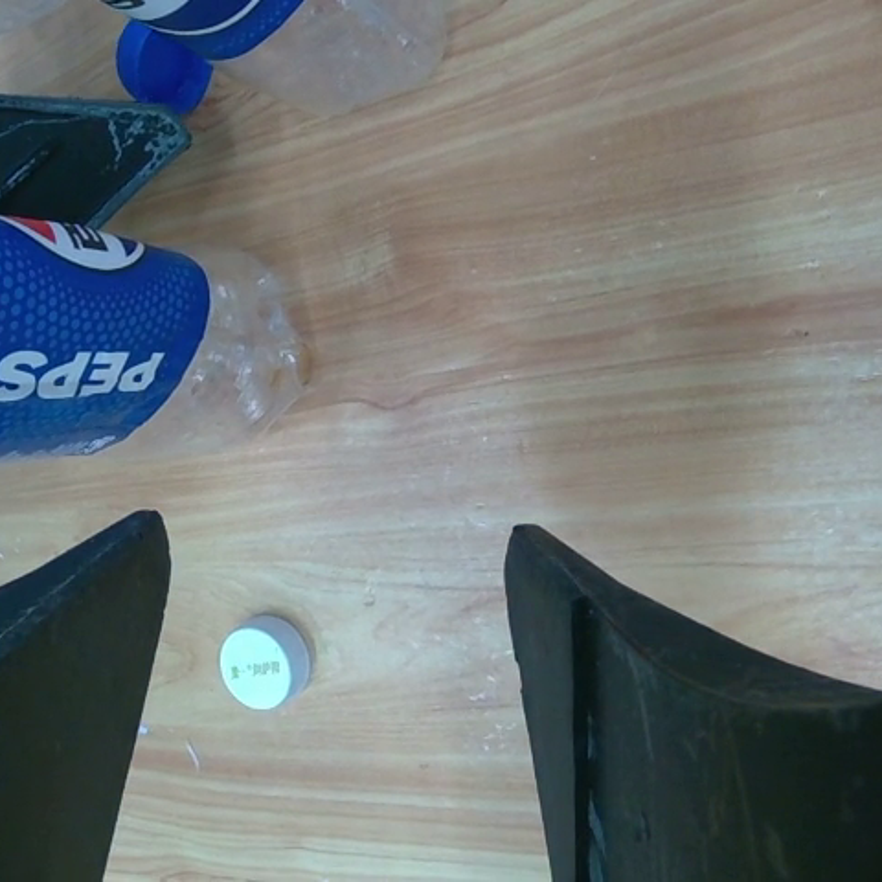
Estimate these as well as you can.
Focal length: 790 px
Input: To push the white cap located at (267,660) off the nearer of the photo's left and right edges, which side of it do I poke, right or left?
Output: Right.
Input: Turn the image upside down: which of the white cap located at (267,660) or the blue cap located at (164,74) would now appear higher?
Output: The white cap.
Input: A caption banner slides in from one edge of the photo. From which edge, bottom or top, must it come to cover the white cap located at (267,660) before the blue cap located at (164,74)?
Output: Bottom.
